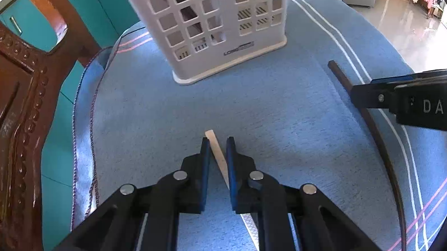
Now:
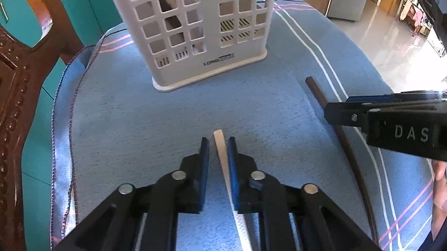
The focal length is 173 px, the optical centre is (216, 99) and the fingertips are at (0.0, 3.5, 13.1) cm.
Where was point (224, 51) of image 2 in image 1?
[243, 39]
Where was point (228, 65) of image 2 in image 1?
[249, 53]
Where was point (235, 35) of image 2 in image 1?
[253, 23]
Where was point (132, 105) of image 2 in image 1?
[154, 99]
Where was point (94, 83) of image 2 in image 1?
[114, 82]
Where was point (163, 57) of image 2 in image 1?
[183, 51]
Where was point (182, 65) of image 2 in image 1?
[202, 56]
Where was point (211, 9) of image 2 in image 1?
out of view
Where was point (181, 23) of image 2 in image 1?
[197, 14]
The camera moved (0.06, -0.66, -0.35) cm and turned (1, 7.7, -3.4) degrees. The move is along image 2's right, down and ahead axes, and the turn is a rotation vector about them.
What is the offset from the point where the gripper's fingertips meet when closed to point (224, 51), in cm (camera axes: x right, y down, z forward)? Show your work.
In image 1: (243, 39)
Lens distortion: small
With the camera's turn undone = (243, 39) rotated by (-1, -7.7, 3.4) degrees = (223, 44)
Disparity in y = 44 - 51 = -7 px, too small to triangulate
Depth ≈ 16.1 cm
Right of the camera ≈ 0.8 cm
Down from the camera ≈ -4.7 cm
Offset = (right, down, depth) - fingertips = (0.8, -4.7, 16.1) - (0.0, 3.5, 13.1) = (0.8, -8.2, 3.0) cm
Between the fingers? no
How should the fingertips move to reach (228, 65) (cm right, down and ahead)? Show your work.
In image 1: (249, 53)
Lens distortion: small
With the camera's turn undone = (249, 53) rotated by (-1, -7.7, 3.4) degrees = (228, 58)
Disparity in y = 58 - 65 = -7 px, too small to triangulate
Depth ≈ 17.7 cm
Right of the camera = (x - centre x) · depth / focal length = (228 - 216) · 17.7 / 173 = 1.2 cm
Down from the camera = (y - centre y) · depth / focal length = (65 - 99) · 17.7 / 173 = -3.5 cm
Offset = (right, down, depth) - fingertips = (1.2, -3.5, 17.7) - (0.0, 3.5, 13.1) = (1.2, -7.0, 4.6) cm
Between the fingers? no
